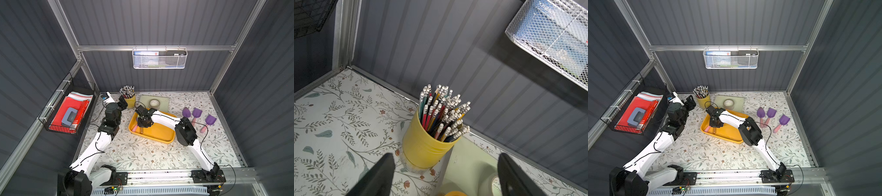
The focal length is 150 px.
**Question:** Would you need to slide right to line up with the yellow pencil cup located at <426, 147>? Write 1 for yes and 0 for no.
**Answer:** 0

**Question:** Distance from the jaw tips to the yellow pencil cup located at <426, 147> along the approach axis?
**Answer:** 14.3 centimetres.

